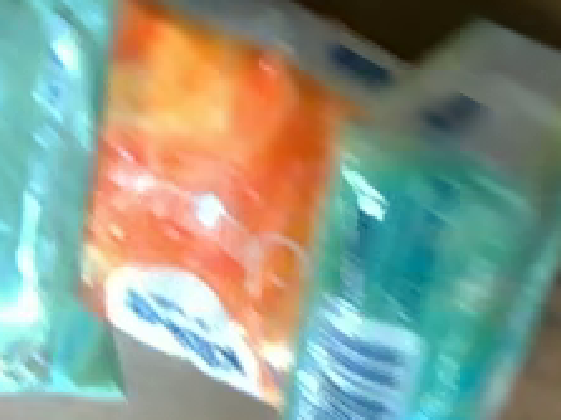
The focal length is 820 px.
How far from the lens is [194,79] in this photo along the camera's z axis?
5.42 inches

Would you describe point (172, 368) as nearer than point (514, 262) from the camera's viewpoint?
No

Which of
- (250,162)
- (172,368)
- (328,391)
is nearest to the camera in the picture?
(328,391)

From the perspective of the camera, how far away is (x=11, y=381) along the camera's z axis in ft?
0.607

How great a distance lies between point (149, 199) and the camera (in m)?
0.155

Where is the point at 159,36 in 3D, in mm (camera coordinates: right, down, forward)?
(-18, -27, 138)

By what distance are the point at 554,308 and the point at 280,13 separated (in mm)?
76

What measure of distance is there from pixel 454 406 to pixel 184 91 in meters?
0.066

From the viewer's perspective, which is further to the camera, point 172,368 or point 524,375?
point 172,368

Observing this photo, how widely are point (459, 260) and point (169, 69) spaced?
0.062 metres

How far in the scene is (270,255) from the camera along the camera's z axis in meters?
0.146

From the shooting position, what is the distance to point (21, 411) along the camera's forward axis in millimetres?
265

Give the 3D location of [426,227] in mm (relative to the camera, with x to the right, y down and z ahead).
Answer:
(18, 2, 100)

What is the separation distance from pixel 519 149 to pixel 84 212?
0.295 ft

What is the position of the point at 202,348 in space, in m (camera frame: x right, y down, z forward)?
(-0.015, 0.027, 0.166)

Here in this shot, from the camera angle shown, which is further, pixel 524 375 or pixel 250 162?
pixel 524 375

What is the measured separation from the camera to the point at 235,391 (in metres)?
0.214

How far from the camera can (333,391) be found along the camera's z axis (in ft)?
0.391

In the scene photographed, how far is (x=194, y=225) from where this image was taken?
15.3cm

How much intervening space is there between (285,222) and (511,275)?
46 mm

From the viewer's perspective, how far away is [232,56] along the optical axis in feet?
0.442

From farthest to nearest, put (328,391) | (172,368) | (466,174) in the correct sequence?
(172,368) → (328,391) → (466,174)
